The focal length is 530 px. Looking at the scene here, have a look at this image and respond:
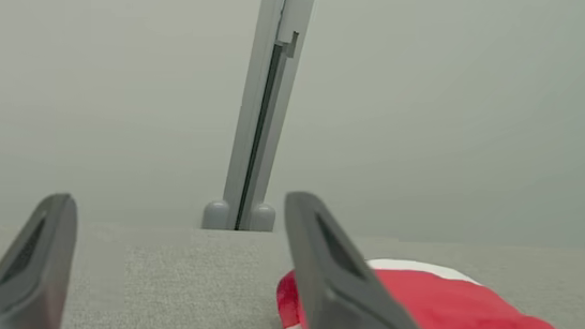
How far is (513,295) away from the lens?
0.481m

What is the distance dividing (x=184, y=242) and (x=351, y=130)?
1.432 ft

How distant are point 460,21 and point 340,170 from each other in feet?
0.886

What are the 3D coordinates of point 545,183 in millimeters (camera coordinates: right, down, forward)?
(421, 33, 973)

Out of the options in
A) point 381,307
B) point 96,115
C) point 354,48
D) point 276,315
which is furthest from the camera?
point 354,48

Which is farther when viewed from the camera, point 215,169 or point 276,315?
point 215,169

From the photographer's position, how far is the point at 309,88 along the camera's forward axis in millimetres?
767

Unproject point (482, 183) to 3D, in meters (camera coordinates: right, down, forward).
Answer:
(0.306, 0.032, 0.932)

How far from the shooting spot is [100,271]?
0.357 m

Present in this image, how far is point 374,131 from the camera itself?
2.714 feet

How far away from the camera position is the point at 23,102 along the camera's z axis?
2.081 feet

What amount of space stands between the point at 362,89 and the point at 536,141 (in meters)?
0.328

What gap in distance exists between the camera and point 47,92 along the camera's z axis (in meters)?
0.641

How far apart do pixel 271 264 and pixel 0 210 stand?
0.455 meters

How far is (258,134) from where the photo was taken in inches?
30.84

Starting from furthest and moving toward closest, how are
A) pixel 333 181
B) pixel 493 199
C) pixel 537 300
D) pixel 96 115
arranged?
pixel 493 199 > pixel 333 181 > pixel 96 115 > pixel 537 300

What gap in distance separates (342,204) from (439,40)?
0.916 ft

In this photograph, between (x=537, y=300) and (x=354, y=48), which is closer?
(x=537, y=300)

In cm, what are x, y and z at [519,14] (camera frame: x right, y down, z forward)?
(32.1, -21.7, 82.6)

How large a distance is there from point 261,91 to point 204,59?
3.84 inches

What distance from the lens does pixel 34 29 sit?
606mm

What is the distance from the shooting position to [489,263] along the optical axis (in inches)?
21.28

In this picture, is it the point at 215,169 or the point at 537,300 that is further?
the point at 215,169
